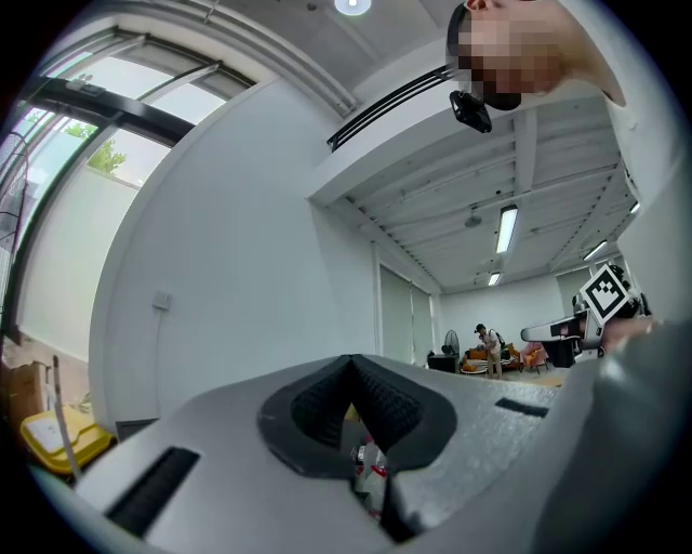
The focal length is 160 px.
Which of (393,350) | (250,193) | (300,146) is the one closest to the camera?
(250,193)

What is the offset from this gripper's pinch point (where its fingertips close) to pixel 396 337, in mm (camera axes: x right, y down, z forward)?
(871, 1078, 2696)

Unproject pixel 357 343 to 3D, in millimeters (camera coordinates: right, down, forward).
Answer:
(97, 718, 1632)

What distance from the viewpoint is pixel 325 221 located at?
5.413 feet

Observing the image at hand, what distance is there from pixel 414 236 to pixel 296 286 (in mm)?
2128

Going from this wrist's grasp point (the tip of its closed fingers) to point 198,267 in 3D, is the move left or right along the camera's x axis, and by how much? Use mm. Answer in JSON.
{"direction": "left", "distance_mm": 858}

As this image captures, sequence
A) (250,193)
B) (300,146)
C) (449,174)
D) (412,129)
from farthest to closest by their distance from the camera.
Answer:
(300,146)
(449,174)
(250,193)
(412,129)

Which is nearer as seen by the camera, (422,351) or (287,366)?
(287,366)

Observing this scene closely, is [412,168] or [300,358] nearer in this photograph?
[300,358]

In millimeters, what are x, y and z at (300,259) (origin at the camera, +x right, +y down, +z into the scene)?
(-396, -133, 1307)

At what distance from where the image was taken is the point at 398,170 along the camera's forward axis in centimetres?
144.5

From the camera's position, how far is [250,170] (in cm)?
106.7

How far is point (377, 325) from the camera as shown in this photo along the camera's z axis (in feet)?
6.447

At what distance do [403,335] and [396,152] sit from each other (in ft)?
10.064

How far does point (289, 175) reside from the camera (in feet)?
4.514

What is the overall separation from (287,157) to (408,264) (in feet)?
8.726

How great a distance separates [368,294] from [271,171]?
1.671 meters

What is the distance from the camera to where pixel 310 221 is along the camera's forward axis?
1484 millimetres

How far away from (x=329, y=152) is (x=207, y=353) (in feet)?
8.520

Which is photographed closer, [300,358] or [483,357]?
[300,358]

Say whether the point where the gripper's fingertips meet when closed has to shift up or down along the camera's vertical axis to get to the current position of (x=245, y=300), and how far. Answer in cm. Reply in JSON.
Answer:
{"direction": "down", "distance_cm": 10.4}

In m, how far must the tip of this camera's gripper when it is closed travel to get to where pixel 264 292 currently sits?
1.077

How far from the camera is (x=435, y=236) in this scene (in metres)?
2.502

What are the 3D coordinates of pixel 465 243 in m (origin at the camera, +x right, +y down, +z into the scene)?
(2.185, -0.583, 2.628)

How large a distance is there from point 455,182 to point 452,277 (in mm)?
3601

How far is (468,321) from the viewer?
180.26 inches

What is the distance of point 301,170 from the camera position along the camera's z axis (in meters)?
1.505
